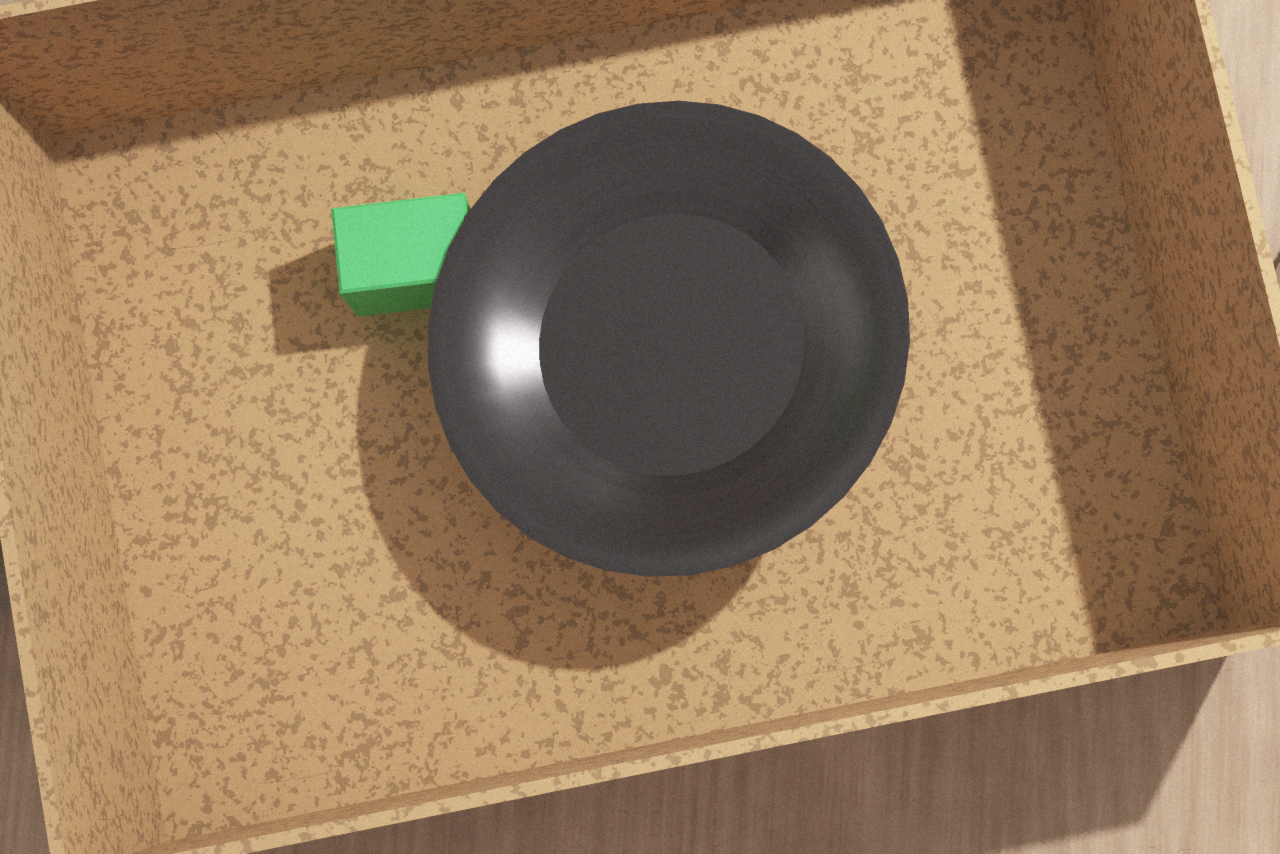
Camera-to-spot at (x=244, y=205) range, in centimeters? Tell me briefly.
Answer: Its depth is about 69.9cm.
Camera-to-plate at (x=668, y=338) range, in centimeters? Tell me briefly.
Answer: Its depth is about 64.8cm.
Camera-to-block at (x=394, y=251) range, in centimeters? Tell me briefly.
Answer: Its depth is about 65.2cm.
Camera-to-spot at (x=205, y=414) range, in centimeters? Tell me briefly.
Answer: Its depth is about 68.9cm.
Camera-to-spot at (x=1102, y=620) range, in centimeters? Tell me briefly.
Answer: Its depth is about 68.0cm.
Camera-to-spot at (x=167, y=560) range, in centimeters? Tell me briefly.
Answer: Its depth is about 68.2cm.
